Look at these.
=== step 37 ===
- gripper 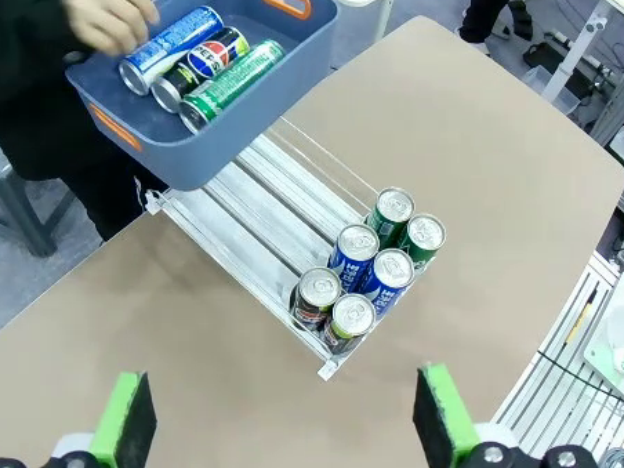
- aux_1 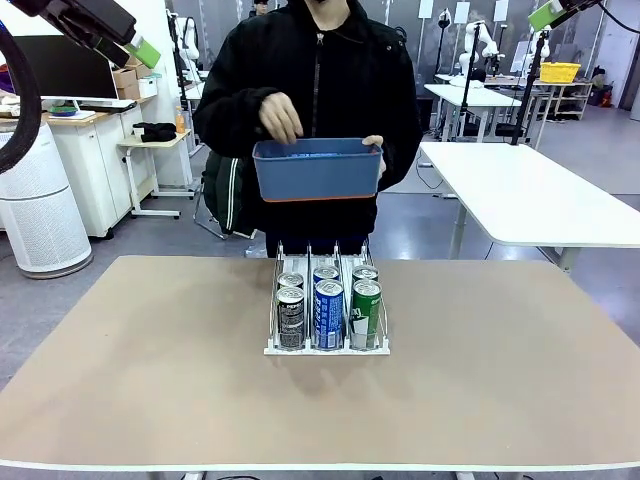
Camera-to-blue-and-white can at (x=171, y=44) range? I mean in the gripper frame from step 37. Approx. 0.516 meters
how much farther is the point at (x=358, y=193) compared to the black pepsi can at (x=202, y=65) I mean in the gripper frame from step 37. Approx. 0.291 meters
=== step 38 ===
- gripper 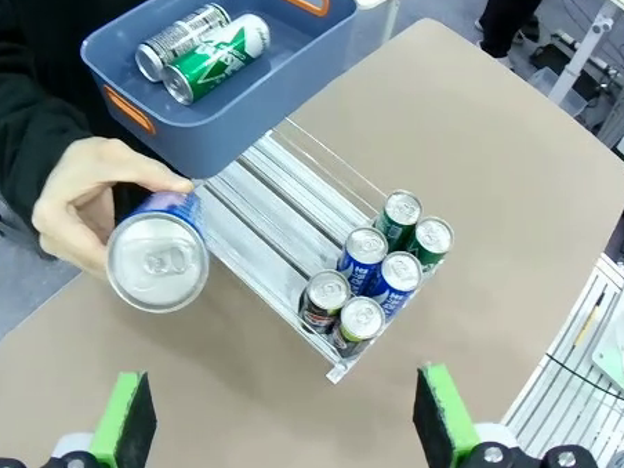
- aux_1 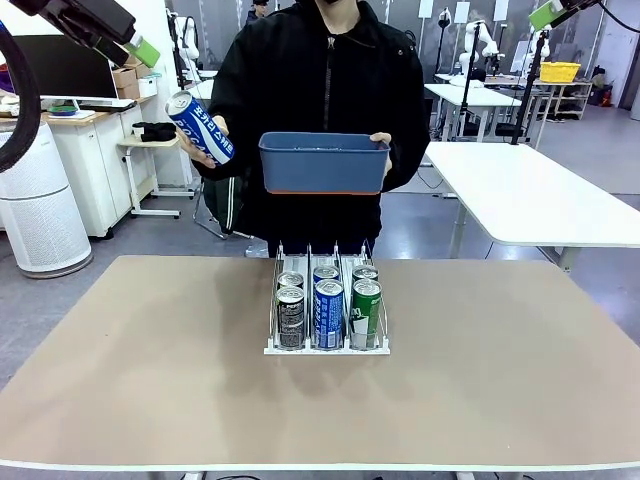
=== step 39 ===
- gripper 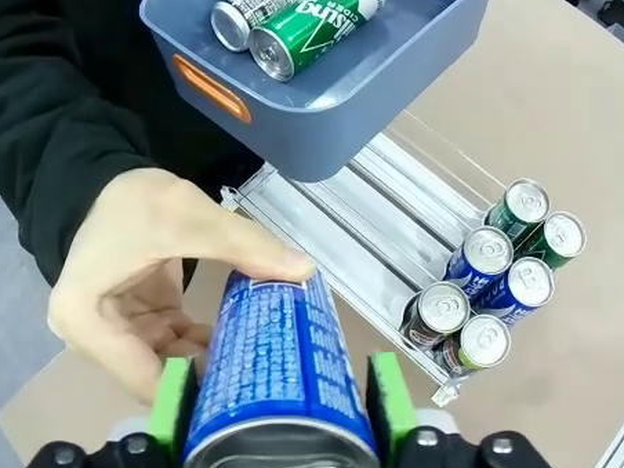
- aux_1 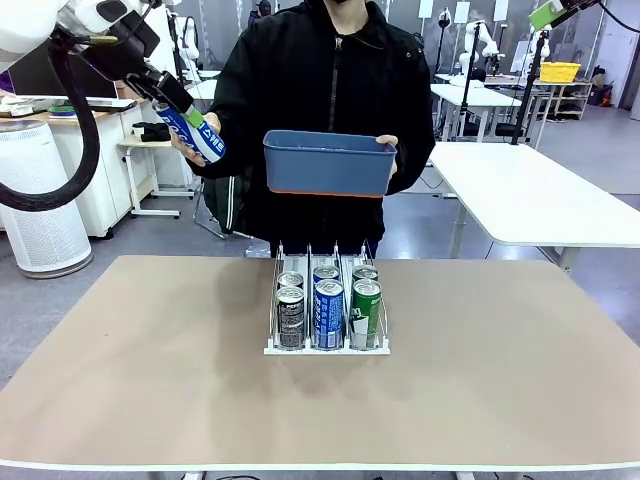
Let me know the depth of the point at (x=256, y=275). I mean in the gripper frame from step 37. Approx. 0.716 meters
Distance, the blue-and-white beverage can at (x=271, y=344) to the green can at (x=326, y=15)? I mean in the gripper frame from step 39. Approx. 0.328 meters
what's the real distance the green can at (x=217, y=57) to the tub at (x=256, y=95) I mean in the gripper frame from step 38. Approx. 0.102 meters
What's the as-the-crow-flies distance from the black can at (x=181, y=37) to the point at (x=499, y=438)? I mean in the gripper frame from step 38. Approx. 0.520 meters
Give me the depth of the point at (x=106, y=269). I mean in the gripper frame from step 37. Approx. 0.694 meters
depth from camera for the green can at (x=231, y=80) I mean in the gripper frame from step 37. Approx. 0.518 meters
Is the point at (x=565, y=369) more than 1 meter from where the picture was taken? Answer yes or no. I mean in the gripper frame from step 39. No
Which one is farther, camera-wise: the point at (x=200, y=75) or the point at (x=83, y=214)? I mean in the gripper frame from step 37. The point at (x=83, y=214)
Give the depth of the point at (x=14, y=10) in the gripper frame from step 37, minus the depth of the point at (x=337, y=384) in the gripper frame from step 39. 0.290 meters
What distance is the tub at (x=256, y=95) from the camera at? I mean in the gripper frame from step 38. Approx. 0.454 meters
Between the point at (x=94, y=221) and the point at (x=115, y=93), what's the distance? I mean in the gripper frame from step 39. Approx. 0.335 meters
